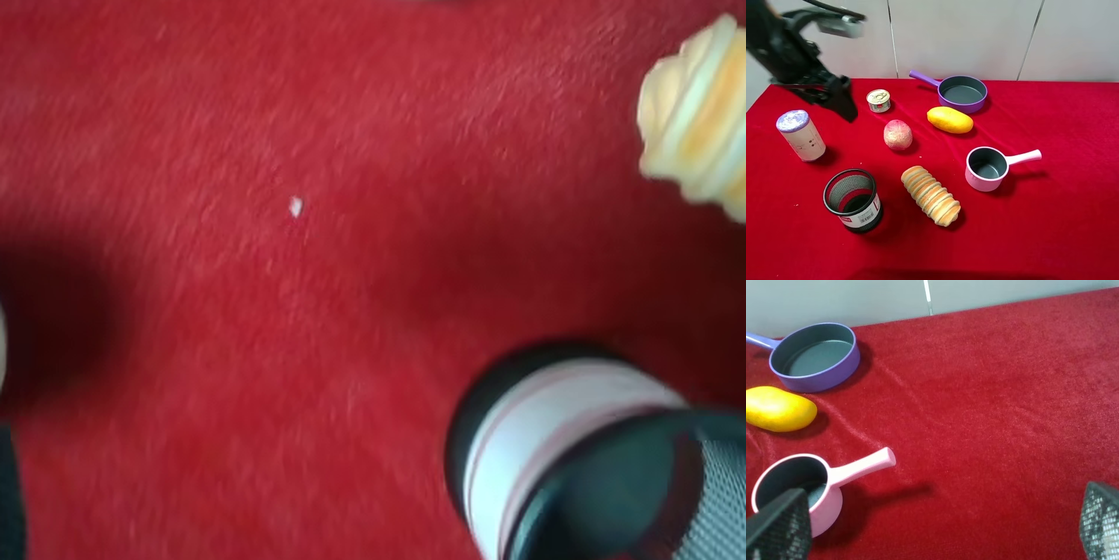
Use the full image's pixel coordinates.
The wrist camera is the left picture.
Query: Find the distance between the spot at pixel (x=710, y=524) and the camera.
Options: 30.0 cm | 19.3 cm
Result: 30.0 cm
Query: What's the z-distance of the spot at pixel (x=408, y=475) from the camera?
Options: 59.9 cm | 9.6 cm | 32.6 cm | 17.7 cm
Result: 32.6 cm
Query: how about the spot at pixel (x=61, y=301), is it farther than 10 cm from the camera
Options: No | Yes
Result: Yes
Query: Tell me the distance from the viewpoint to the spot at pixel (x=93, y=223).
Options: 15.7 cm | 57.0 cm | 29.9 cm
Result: 29.9 cm
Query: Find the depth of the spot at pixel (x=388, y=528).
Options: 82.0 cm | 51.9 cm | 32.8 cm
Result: 32.8 cm
